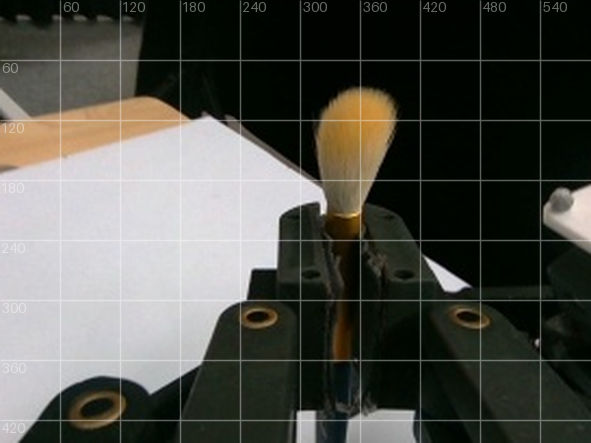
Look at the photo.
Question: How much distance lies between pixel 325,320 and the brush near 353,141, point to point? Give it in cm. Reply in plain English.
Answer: Just about 3.4 centimetres.

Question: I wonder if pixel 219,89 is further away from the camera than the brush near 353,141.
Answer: Yes

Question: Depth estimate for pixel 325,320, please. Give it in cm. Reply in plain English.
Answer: Somewhere near 8.2 centimetres.

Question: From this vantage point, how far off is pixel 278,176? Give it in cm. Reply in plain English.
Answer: About 52.3 centimetres from the camera.

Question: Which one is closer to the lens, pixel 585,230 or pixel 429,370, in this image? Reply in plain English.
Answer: Closer: pixel 429,370

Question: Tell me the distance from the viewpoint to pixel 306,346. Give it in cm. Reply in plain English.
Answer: Looks like 8.3 centimetres.

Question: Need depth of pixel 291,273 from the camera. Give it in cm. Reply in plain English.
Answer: Roughly 8.3 centimetres from the viewpoint.

